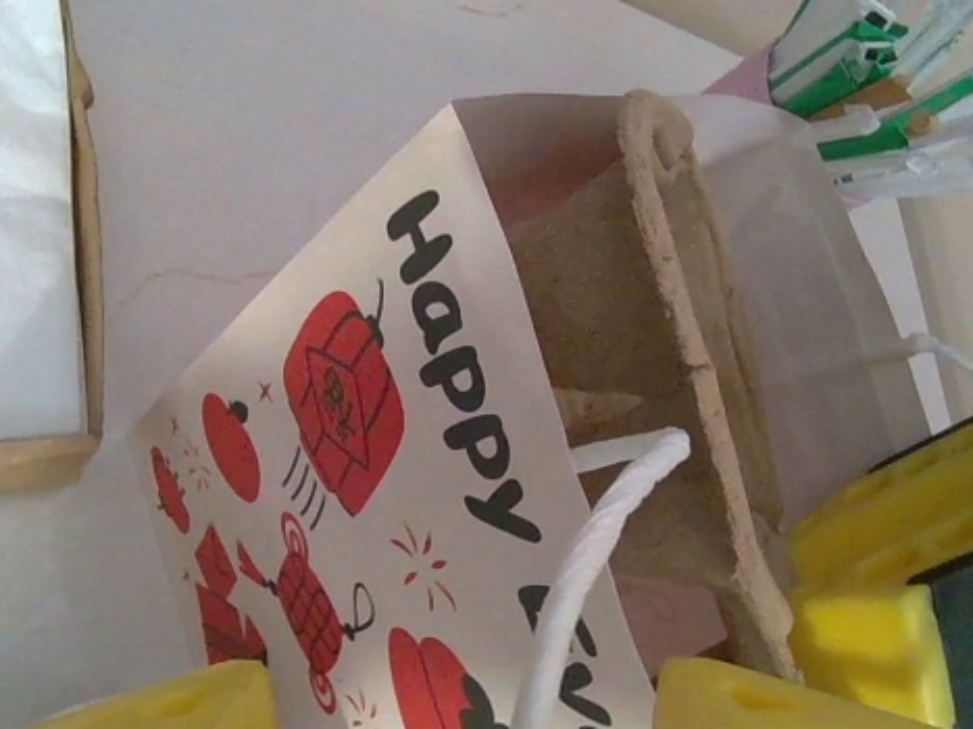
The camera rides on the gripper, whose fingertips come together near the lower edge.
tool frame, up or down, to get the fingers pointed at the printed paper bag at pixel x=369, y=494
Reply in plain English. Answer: The gripper should go down.
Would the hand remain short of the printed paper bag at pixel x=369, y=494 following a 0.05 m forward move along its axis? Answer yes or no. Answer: yes
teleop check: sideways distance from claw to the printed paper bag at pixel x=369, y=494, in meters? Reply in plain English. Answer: I'd say 0.022 m left.
